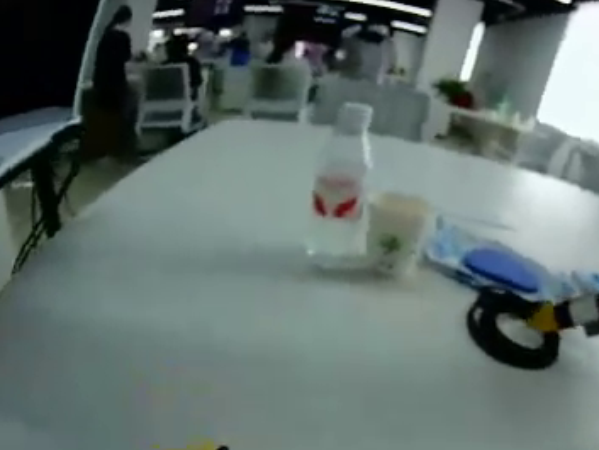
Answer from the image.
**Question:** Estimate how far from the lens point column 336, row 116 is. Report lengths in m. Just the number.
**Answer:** 1.432

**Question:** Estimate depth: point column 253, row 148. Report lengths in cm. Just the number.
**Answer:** 82.7

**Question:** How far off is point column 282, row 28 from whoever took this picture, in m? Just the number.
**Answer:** 2.909

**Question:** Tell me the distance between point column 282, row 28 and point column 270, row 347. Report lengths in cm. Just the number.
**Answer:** 322.1

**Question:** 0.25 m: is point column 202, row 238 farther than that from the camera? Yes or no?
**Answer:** Yes

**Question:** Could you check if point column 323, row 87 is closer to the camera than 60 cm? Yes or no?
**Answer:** No

